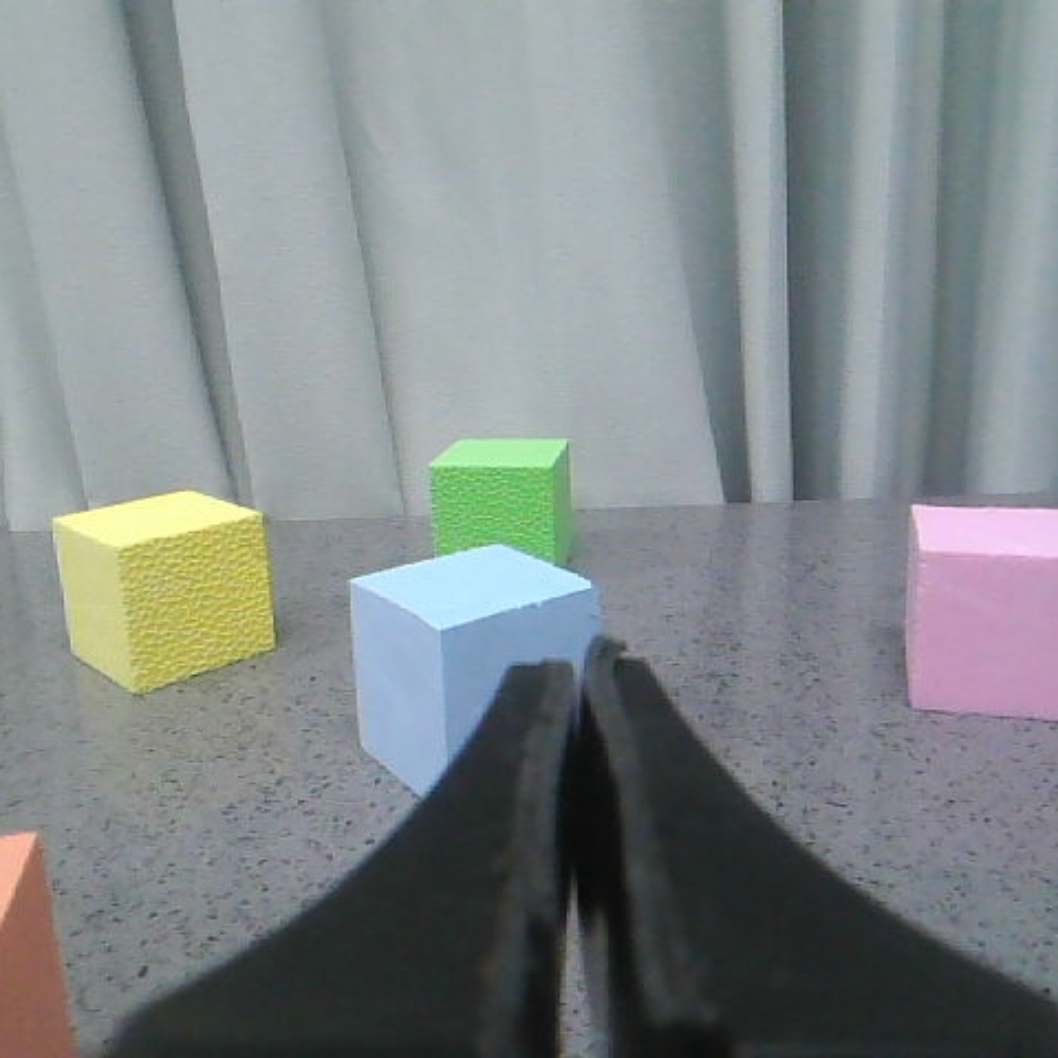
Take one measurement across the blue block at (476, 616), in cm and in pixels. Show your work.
Real span ~ 7.9 cm
Opposite edges: (358, 711), (544, 562)
Span in the image = sqrt((544 - 358)**2 + (711 - 562)**2) = 238 px
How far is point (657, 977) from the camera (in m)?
0.063
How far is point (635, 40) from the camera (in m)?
0.596
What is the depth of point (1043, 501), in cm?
65.1
